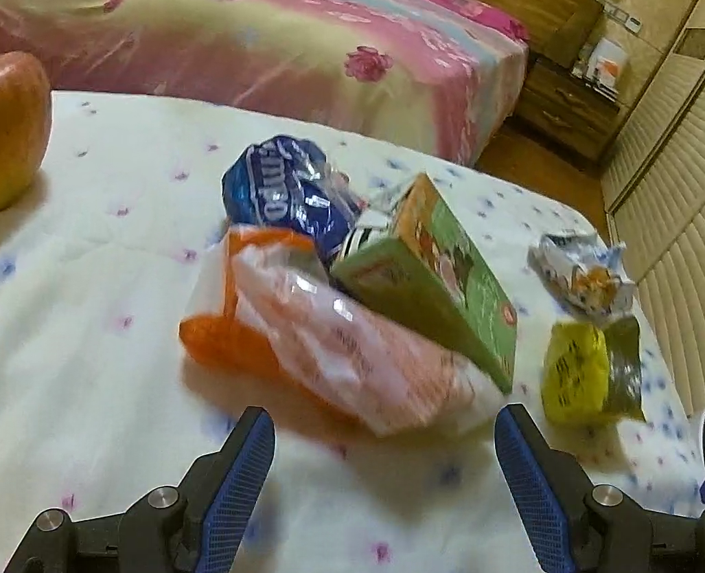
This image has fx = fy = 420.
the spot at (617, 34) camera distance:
181 centimetres
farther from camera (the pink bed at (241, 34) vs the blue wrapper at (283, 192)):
the pink bed
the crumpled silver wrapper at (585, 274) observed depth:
26 centimetres
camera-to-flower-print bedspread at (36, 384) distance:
14 centimetres
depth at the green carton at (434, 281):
15 centimetres
